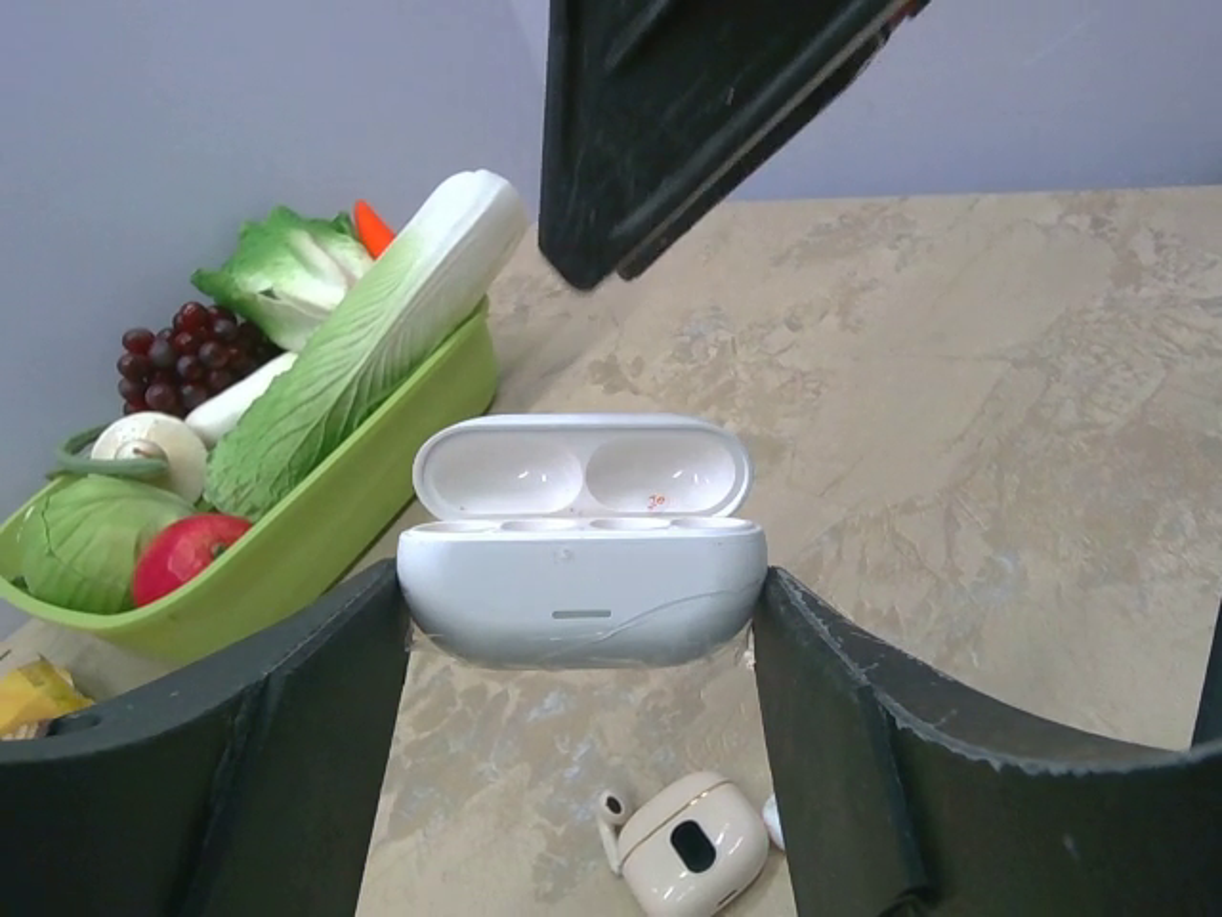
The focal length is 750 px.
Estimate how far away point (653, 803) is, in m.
0.284
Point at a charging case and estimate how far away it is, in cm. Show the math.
Position in the image: (583, 545)
Opposite edges: (400, 541), (764, 541)
Size in pixels = 764 - 400 = 364 px
True size ~ 6.3 cm
Distance = focal length * true size / size in pixels = 750 * 6.3 / 364 = 13.0 cm
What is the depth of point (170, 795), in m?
0.065
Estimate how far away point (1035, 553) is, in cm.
33.8
